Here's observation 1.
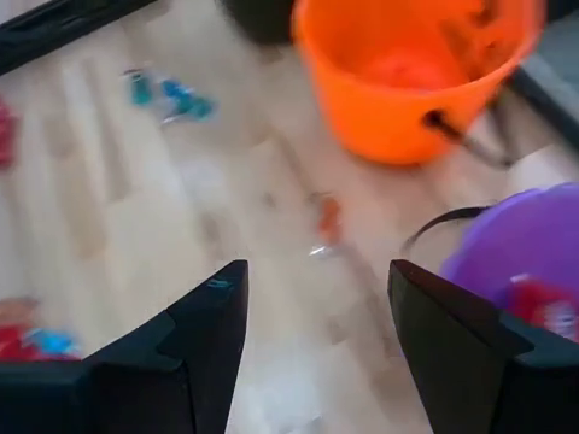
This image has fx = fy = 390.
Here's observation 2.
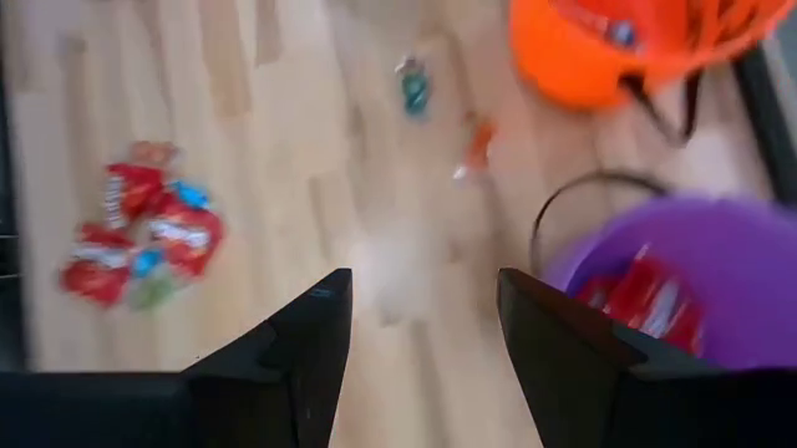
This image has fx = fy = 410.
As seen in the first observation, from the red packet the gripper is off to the left.
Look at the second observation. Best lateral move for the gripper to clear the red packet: right.
